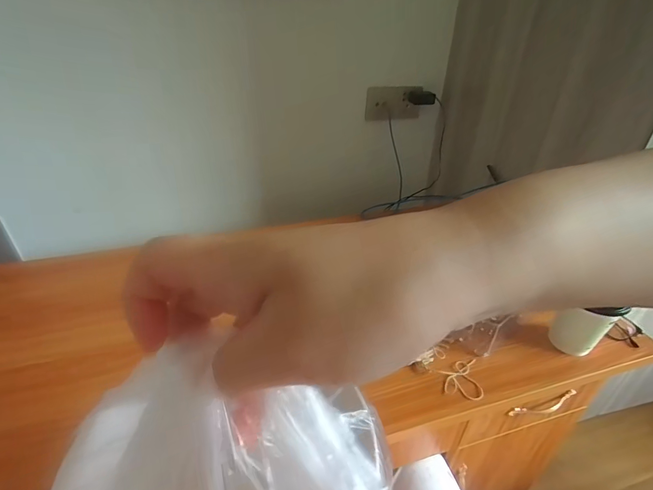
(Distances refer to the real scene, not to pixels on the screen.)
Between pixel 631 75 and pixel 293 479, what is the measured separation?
76.9cm

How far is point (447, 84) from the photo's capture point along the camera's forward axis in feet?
3.387

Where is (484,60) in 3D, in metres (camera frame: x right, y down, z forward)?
(0.394, -0.460, 0.900)

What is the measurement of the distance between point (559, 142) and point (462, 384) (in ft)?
1.746

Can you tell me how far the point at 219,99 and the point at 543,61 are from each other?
2.879 feet

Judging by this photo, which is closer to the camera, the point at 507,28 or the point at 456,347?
the point at 456,347

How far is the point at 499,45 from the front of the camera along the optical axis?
0.850 meters

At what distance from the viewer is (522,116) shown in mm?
816

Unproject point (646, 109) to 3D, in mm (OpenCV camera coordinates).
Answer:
(505, -214, 571)

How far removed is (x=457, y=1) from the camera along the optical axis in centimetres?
93.9

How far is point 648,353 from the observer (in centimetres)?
57.2

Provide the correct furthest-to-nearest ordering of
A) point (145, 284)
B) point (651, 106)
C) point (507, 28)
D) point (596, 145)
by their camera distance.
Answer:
1. point (507, 28)
2. point (596, 145)
3. point (651, 106)
4. point (145, 284)

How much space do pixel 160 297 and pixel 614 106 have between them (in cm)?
77.8

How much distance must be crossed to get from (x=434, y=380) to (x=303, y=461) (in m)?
0.440

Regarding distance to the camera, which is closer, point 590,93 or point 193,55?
point 590,93

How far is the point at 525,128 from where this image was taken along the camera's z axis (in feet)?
2.653

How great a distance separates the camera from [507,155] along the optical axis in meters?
0.869

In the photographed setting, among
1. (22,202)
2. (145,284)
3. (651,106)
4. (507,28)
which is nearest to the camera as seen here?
(145,284)

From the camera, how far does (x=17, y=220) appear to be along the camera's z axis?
91.6 cm

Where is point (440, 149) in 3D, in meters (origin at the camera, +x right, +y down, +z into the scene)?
(0.351, -0.294, 1.112)

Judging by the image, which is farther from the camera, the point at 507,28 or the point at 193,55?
the point at 193,55

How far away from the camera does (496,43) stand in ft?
2.825

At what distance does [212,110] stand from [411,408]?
3.337 feet
